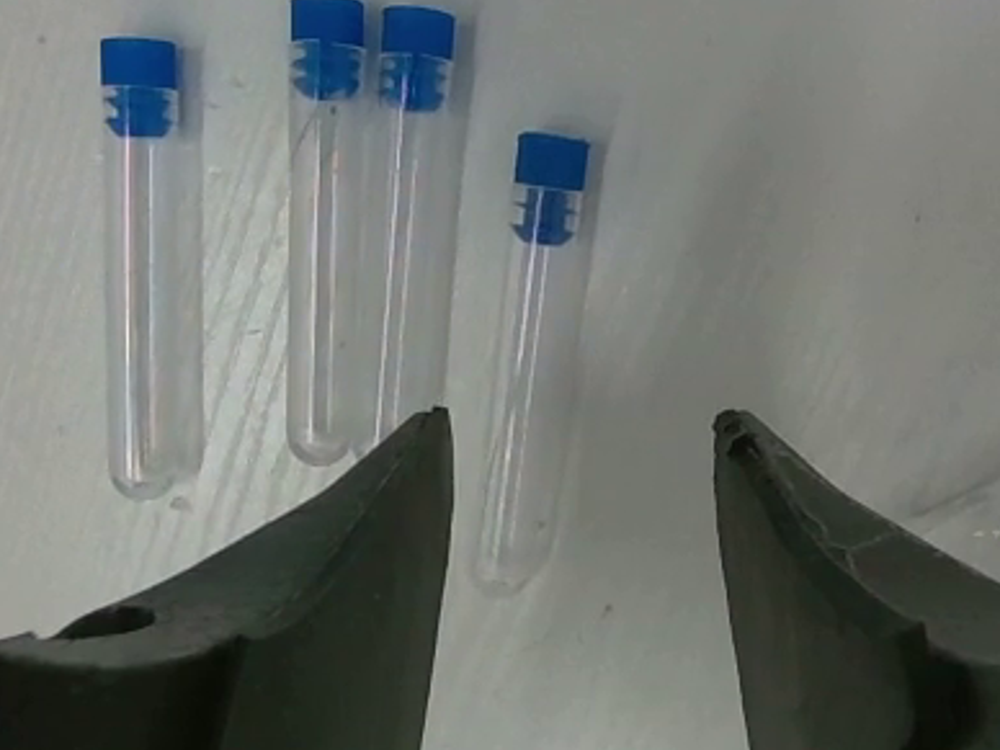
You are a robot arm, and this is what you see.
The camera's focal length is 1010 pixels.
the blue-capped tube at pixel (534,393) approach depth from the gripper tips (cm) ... 2.7
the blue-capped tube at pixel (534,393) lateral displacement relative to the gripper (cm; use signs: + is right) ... -0.9
